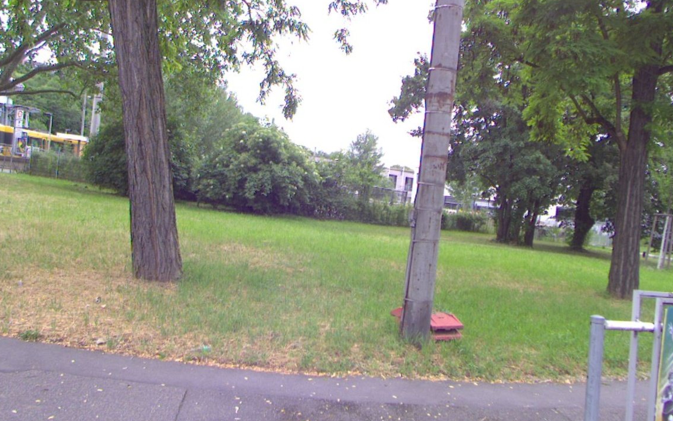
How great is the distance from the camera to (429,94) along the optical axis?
224 inches

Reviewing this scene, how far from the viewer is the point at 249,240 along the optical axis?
12582 mm

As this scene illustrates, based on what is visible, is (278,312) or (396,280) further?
(396,280)

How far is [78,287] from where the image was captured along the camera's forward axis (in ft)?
20.8

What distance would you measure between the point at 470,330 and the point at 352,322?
1315 millimetres

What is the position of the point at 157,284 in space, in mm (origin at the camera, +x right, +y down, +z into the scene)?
(-2142, 856, 6846)

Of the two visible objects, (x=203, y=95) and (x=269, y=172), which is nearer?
(x=269, y=172)

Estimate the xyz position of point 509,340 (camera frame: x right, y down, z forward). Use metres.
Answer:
(1.81, 1.31, 6.17)

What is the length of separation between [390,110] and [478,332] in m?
21.9

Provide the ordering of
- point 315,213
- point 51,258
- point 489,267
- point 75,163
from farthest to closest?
point 75,163 → point 315,213 → point 489,267 → point 51,258

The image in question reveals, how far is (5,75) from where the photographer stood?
25.1 meters

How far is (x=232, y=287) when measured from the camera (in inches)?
292

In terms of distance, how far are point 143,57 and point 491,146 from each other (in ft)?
62.9

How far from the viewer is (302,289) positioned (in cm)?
803

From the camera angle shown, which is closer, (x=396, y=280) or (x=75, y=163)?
(x=396, y=280)

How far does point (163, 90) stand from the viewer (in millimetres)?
6861

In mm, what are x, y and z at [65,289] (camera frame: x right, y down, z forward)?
(-2939, 823, 6160)

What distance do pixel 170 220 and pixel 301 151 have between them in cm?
1935

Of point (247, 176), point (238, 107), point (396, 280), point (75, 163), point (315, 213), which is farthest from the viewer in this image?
point (238, 107)

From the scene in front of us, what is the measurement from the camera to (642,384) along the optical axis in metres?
5.80

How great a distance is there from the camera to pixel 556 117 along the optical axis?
13217 millimetres

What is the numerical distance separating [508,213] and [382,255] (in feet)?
58.1

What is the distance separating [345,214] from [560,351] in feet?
77.7
